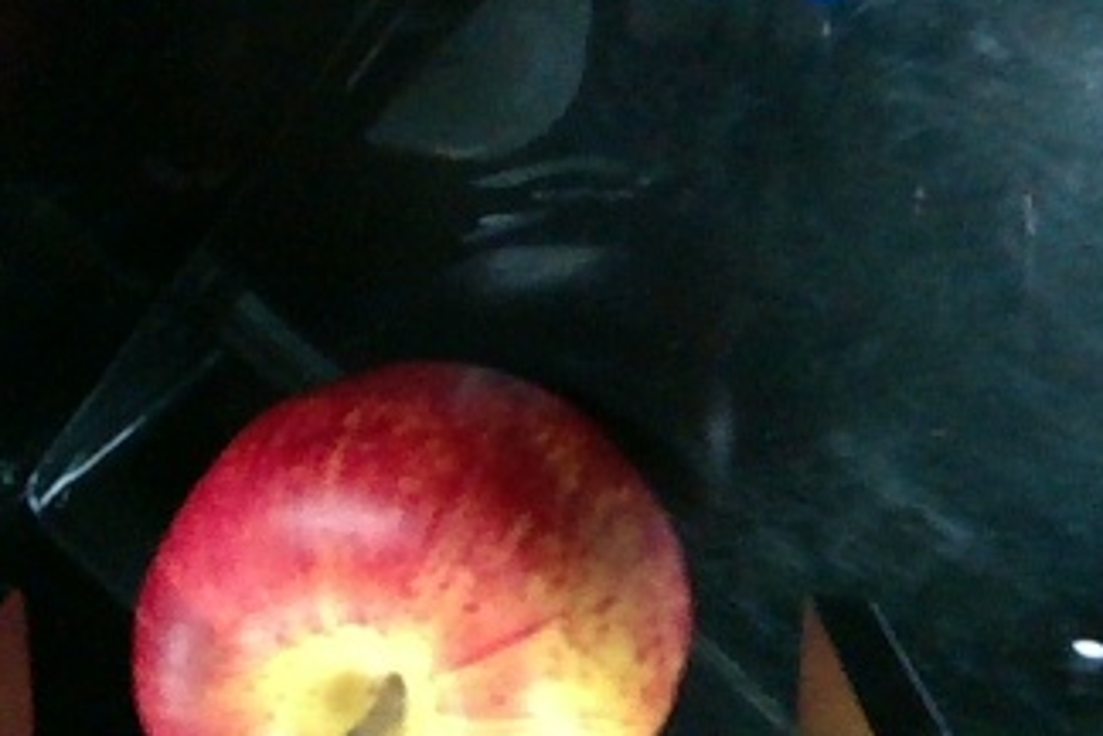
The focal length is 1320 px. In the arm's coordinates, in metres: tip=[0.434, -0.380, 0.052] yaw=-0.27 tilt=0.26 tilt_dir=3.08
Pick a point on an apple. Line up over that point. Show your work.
Apple: at (413, 645)
Where the gripper would land: (414, 681)
Error right in the picture ~ 0.003 m
Error up in the picture ~ 0.010 m
Picture right, in the arm's axes = (cos(yaw), sin(yaw)) = (cos(-0.27), sin(-0.27)) = (0.964, -0.267)
Picture up, in the arm's axes = (-sin(yaw), cos(yaw)) = (0.267, 0.964)
Move = error right * picture right + error up * picture up = 0.003 * (0.964, -0.267) + 0.010 * (0.267, 0.964) = (0.006, 0.009) m
New position = tip + move = (0.434, -0.380) + (0.006, 0.009) = (0.440, -0.371) m
Length of the move = sqrt(0.006**2 + 0.009**2) = 0.011 m
Already lined up (within 0.02 m)? 0.011 < 0.02, so yes
